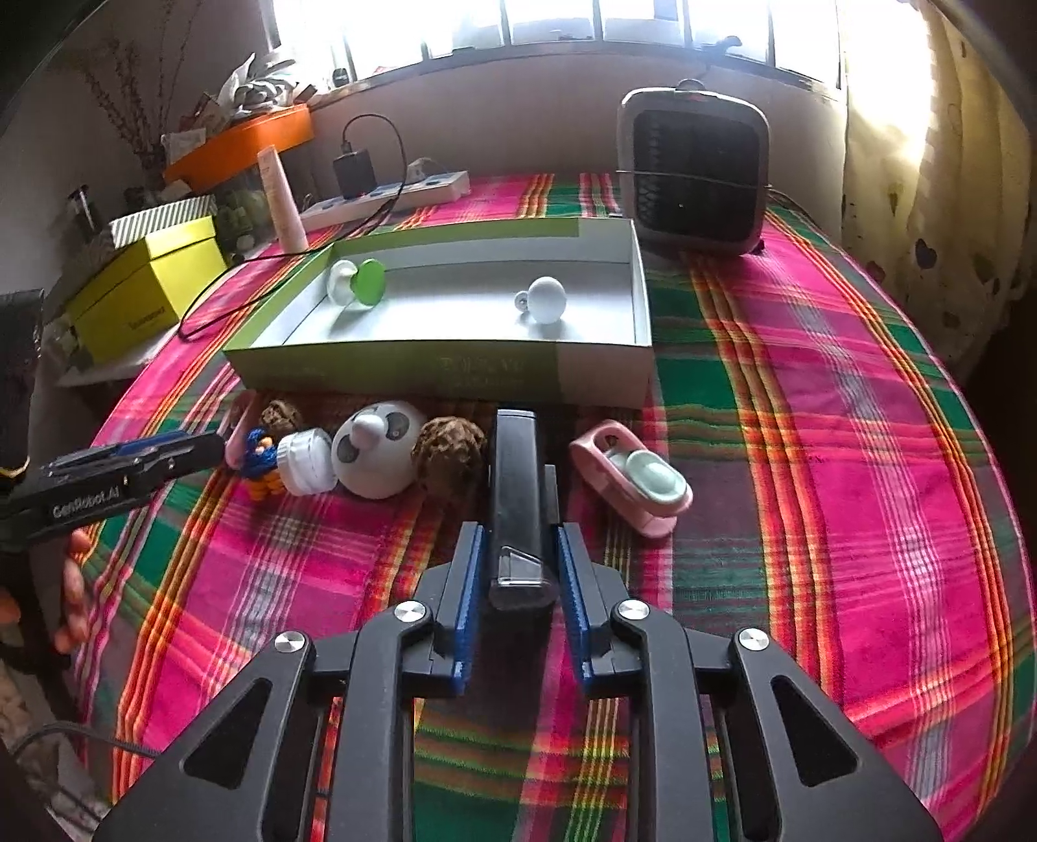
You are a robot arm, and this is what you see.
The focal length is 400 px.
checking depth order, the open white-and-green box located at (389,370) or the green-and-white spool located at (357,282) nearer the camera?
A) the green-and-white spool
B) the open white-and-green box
B
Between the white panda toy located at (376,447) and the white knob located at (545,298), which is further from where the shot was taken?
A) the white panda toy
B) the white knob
B
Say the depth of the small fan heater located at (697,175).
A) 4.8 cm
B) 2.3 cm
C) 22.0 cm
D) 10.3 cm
C
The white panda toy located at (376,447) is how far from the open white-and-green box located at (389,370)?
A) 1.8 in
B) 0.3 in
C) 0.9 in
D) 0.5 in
A
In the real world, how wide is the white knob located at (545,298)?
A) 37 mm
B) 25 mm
B
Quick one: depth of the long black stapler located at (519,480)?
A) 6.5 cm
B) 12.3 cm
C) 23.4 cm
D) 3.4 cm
B
